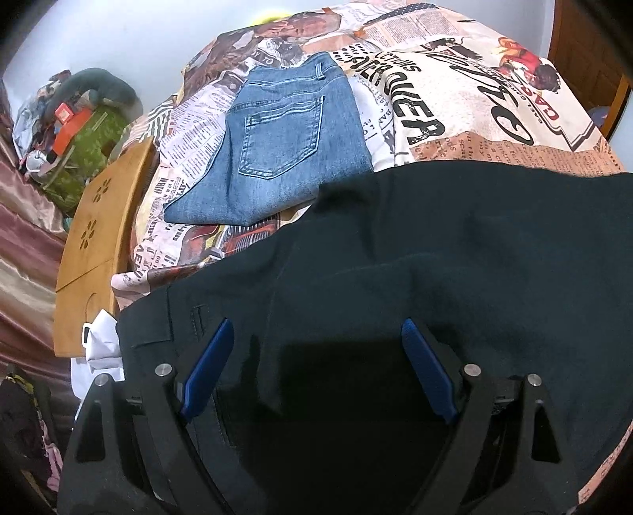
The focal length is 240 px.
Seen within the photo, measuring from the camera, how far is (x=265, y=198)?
235mm

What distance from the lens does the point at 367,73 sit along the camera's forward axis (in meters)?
0.27

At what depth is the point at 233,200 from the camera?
25.3cm

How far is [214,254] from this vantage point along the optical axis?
23.1cm

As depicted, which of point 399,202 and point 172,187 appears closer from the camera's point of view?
point 399,202

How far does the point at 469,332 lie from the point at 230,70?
0.55 meters

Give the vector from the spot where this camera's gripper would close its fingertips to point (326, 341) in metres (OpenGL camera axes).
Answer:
(0.005, -0.009, 0.012)

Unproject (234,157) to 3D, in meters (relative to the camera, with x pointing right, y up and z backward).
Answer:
(-0.108, 0.128, -0.286)

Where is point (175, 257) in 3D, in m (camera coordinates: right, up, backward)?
(-0.149, -0.002, -0.225)

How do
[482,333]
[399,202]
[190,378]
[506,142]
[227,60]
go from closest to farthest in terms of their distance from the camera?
[190,378] < [482,333] < [399,202] < [506,142] < [227,60]

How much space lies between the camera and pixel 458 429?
0.04 metres

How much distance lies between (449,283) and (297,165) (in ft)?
0.61

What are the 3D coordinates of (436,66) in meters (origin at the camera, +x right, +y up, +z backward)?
(0.148, 0.236, -0.208)

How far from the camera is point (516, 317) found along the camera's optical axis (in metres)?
0.09

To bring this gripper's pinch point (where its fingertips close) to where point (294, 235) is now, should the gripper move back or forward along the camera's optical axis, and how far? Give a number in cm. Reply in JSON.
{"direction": "forward", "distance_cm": 3.7}

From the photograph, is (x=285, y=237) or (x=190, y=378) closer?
(x=190, y=378)

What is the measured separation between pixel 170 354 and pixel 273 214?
16.2 centimetres

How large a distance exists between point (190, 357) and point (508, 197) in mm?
197

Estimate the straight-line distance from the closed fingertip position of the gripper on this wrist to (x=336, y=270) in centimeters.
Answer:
2.9

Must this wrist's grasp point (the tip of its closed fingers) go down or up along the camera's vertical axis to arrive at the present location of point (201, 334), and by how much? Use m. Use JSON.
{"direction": "down", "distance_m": 0.020}

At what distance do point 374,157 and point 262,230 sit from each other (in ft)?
0.43

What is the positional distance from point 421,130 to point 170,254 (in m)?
0.28

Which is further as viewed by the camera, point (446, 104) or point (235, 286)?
point (446, 104)

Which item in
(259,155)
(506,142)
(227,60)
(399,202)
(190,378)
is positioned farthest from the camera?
(227,60)

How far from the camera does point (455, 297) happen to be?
0.11 meters

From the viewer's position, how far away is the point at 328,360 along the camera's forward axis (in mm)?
116

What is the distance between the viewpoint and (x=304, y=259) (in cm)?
14.9
